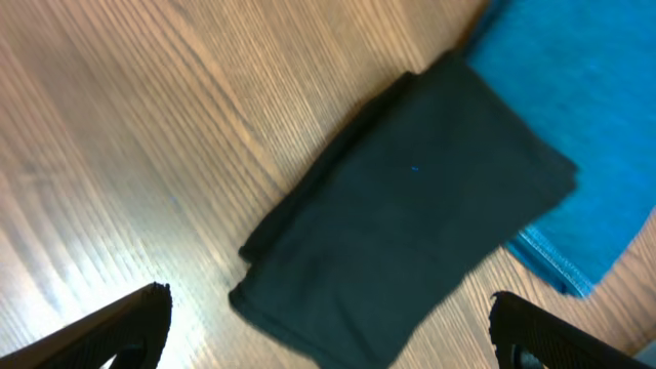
<question>Would you say the black cloth located at (436, 175) is left or right of the gripper?</question>
<answer>Right</answer>
<question>Which way, up or down in its own camera frame, should the end effector shift to point directly at the blue cloth located at (564, 54)?</question>
<answer>Up</answer>
<question>How much reach is still needed along the approach axis to get level with the black cloth located at (436, 175)?</question>
<answer>Roughly 134 millimetres</answer>
